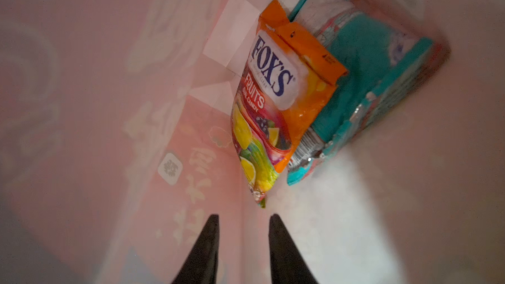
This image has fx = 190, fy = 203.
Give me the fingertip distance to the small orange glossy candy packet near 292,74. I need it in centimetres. 10.7 centimetres
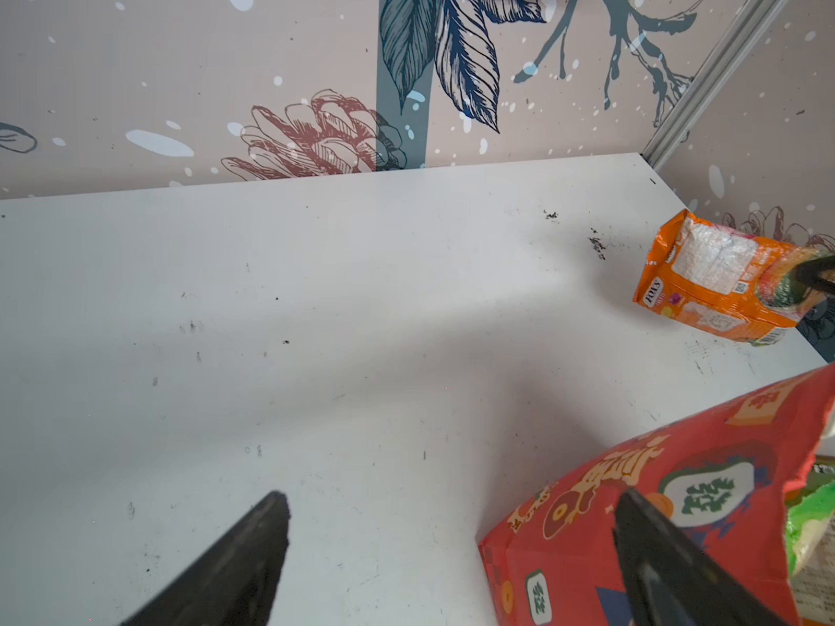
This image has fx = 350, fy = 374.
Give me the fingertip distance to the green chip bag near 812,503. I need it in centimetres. 25.8 centimetres
